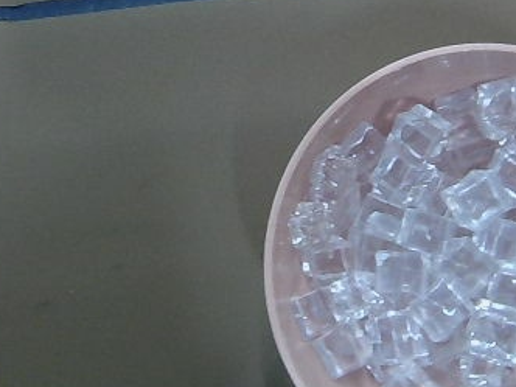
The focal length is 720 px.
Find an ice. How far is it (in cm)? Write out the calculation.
Location: (476, 199)
Edge pixels: (452, 215), (500, 183)
Apparent size = √((500 - 452)² + (215 - 183)²) = 58 px
Real size ≈ 3.0 cm
Distance from the camera = focal length · real size / apparent size = 720 · 3.0 / 58 = 37.2 cm
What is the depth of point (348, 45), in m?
0.424
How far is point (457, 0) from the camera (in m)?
0.426
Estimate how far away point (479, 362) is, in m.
0.364
